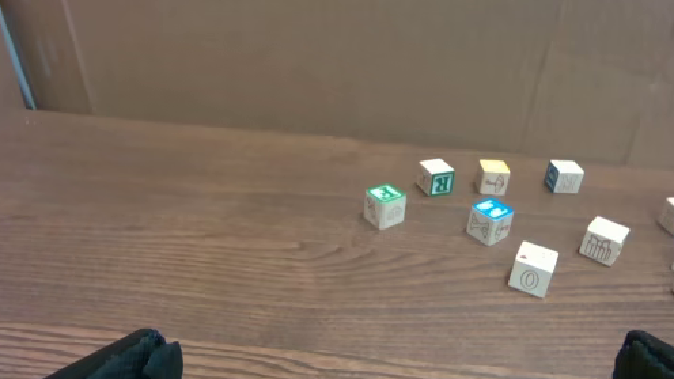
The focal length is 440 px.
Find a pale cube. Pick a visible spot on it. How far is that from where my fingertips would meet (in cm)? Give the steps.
Where the fingertips would meet: pixel (376, 356), depth ≈ 9.5 cm
Pale cube: pixel (534, 265), depth ≈ 35.3 cm
Forward = object depth - fingertip depth = 35.3 - 9.5 = 25.8 cm
Right of the fingertips ≈ 12.4 cm
Down from the fingertips ≈ 1.9 cm
Straight-line distance = sqrt(forward^2 + right^2 + down^2) = sqrt(25.8^2 + 12.4^2 + 1.9^2) = 28.7 cm
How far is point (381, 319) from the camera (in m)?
0.331
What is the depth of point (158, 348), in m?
0.093
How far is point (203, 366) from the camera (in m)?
0.284
